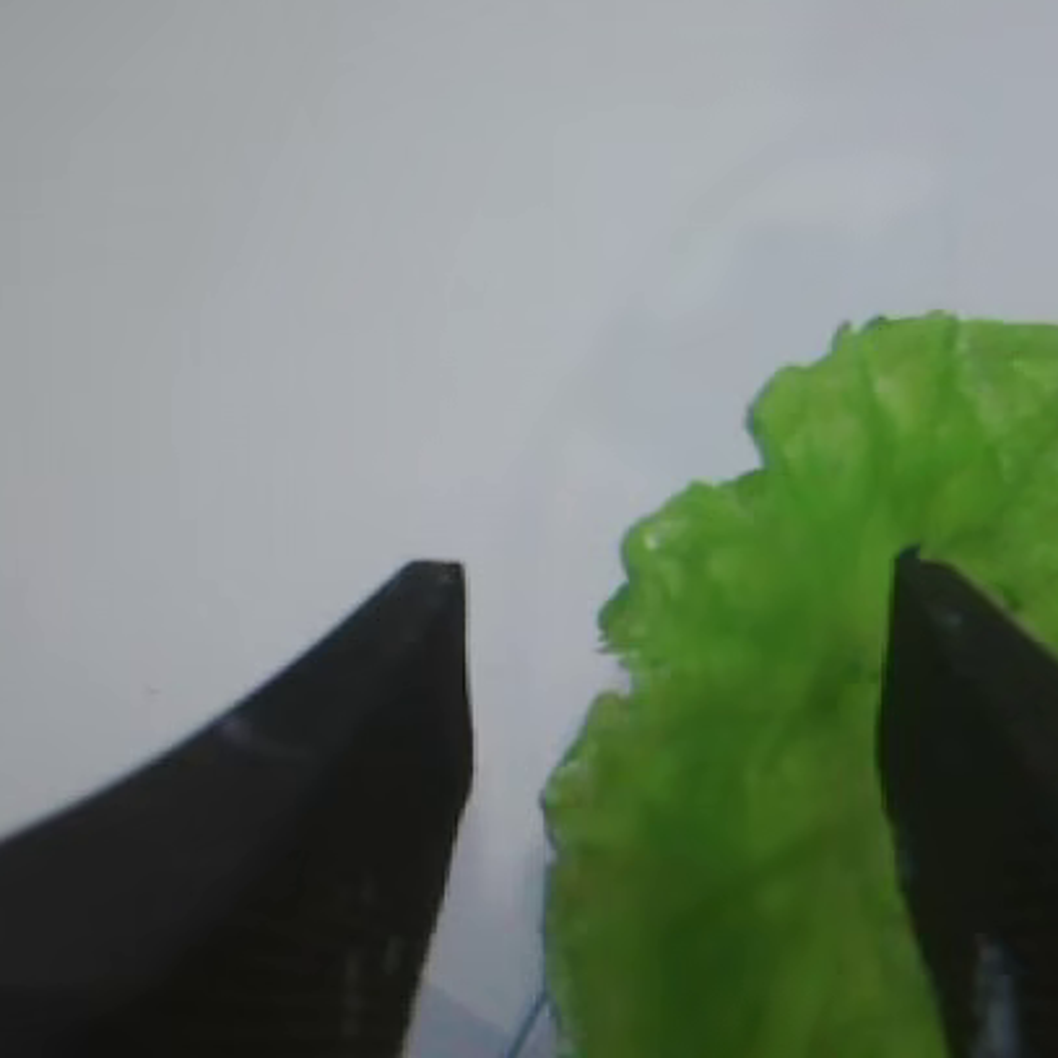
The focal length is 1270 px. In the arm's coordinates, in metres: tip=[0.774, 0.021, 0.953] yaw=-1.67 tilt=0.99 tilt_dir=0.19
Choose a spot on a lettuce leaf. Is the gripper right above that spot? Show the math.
Lettuce leaf: at (726, 921)
Going straight down, the gripper lands at: (700, 677)
Offset right in the picture ≈ -0.004 m
Offset up in the picture ≈ -0.020 m
Picture right, in the arm's axes = (cos(yaw), sin(yaw)) = (cos(-1.67), sin(-1.67)) = (-0.099, -0.995)
Picture up, in the arm's axes = (-sin(yaw), cos(yaw)) = (0.995, -0.099)
Move = offset right × picture right + offset up × picture up = -0.004 × (-0.099, -0.995) + (-0.020) × (0.995, -0.099) = (-0.020, 0.006) m
New position = tip + move = (0.774, 0.021) + (-0.020, 0.006) = (0.754, 0.027) m
Distance to move = √((-0.020)² + 0.006²) = 0.021 m
Lined up (within 0.02 m)? 0.021 ≥ 0.02, so no
